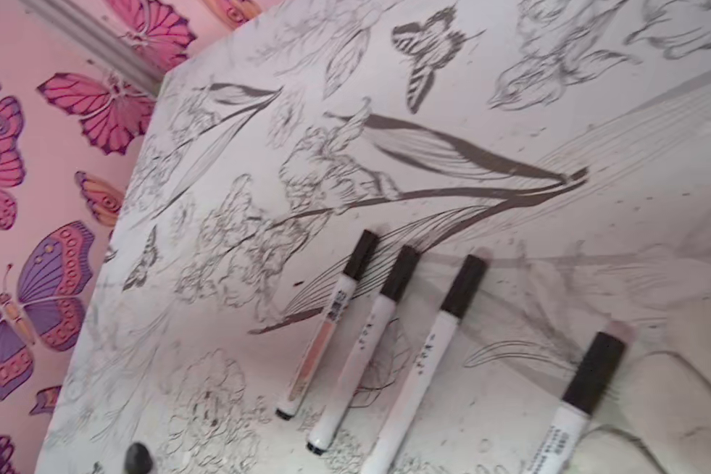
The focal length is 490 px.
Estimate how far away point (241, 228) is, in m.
0.476
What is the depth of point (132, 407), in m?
0.517
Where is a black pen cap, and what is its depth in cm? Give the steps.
Location: (600, 362)
Endpoints: (576, 408), (621, 322)
Size in pixels = √((621 − 576)² + (408 − 322)²) = 97 px
Actual size ≈ 4.4 cm
Depth = focal length × actual size / size in pixels = 490 × 4.4 / 97 = 22.2 cm
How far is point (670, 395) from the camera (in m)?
0.199
